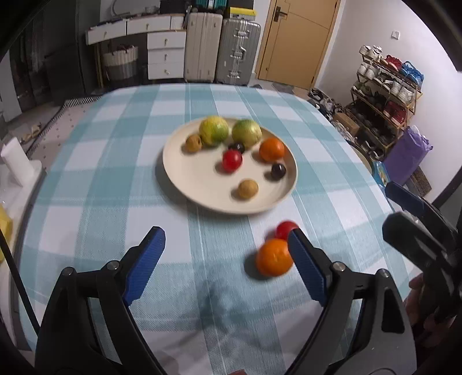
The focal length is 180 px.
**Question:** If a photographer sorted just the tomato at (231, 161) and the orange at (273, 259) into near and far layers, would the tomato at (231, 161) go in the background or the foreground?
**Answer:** The background.

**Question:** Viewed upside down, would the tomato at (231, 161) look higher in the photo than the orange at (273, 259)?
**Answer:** No.

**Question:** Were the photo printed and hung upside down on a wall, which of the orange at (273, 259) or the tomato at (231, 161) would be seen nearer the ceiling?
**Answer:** The orange.

